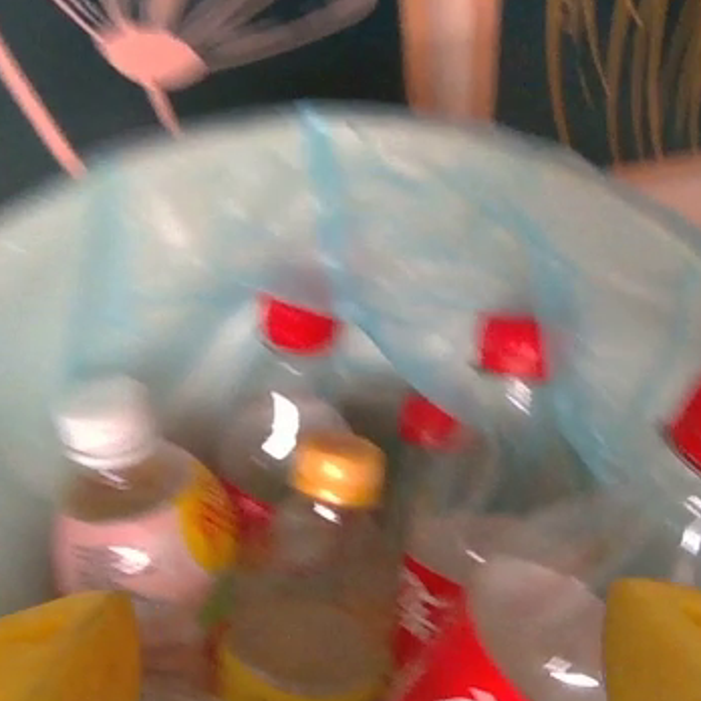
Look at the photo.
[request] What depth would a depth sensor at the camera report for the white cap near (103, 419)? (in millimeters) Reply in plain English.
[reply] About 263 mm.
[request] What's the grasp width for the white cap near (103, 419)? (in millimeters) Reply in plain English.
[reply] Somewhere near 31 mm.
